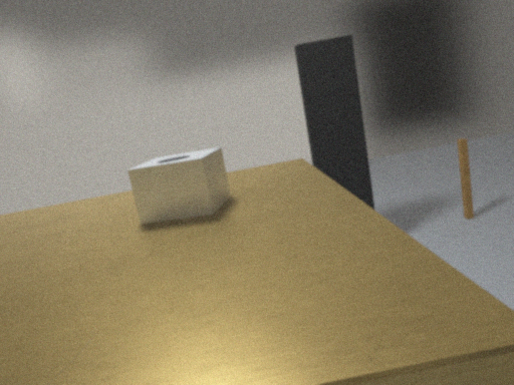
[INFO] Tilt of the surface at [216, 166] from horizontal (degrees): 90°
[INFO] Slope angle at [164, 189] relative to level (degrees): 90°
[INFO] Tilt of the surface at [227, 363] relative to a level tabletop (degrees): 0°
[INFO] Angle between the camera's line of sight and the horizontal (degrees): 12°
